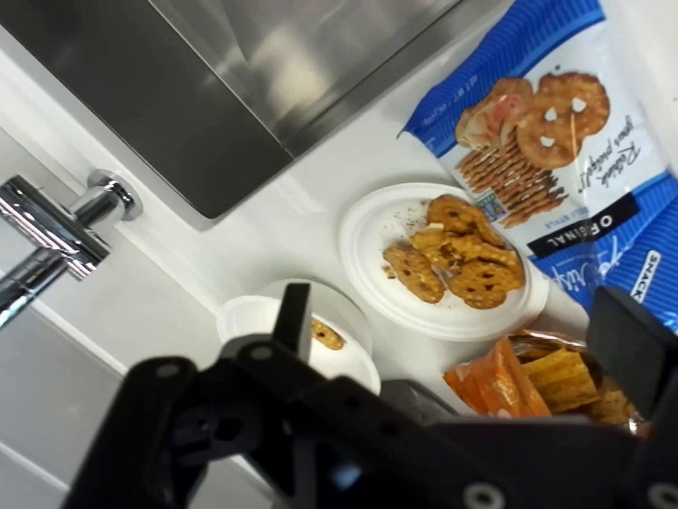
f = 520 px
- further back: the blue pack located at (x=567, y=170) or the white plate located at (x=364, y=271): white plate
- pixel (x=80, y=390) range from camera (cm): 47.3
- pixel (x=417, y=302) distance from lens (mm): 417
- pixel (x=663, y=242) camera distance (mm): 231
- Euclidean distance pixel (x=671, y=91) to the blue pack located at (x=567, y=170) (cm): 7.3
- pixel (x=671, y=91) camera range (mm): 244
